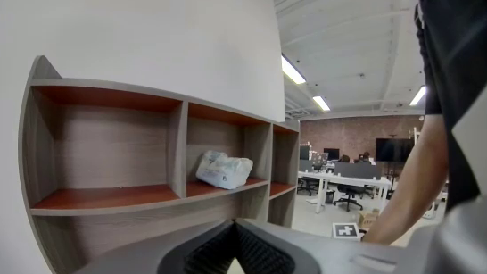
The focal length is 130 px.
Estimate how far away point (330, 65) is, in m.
1.950
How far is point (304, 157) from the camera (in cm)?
252.1
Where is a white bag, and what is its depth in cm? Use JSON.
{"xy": [223, 169], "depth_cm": 35.7}
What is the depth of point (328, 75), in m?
2.278
